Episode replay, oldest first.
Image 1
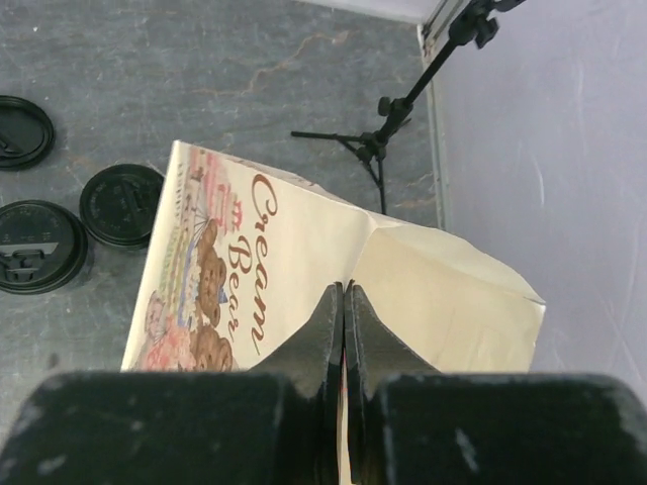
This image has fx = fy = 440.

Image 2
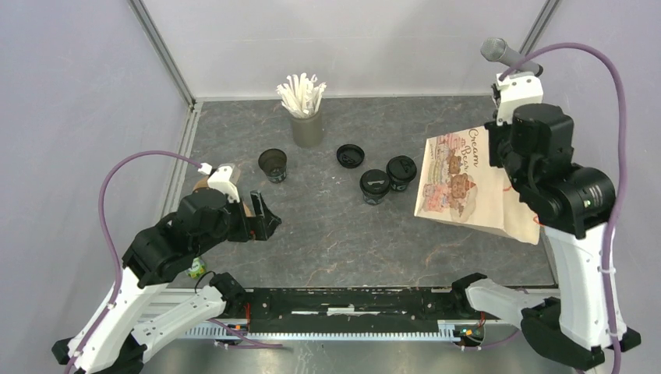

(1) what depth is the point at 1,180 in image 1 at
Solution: 0.516 m or so.
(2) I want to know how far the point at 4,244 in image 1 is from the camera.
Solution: Roughly 0.407 m.
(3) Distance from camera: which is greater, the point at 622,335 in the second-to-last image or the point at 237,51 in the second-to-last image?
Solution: Probably the point at 237,51 in the second-to-last image.
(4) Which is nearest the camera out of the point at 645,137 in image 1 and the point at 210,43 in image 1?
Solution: The nearer one is the point at 645,137 in image 1.
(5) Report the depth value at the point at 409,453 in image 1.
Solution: Maybe 0.030 m.
